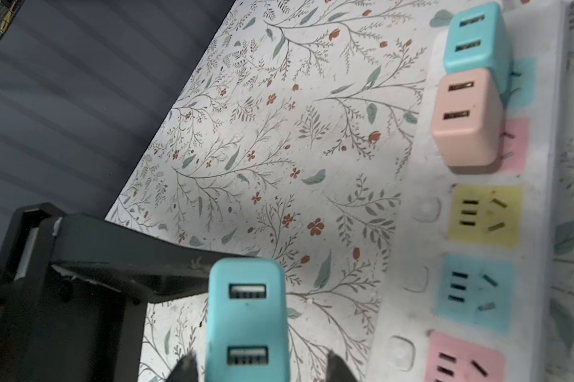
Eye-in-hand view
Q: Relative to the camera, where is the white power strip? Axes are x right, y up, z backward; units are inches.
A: 4.4, -2.1, -7.1
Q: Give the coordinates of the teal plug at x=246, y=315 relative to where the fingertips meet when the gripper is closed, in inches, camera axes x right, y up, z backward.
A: -0.1, 0.5, -0.4
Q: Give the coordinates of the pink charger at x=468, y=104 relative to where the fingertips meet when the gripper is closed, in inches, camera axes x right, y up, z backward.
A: 4.4, 3.6, -3.1
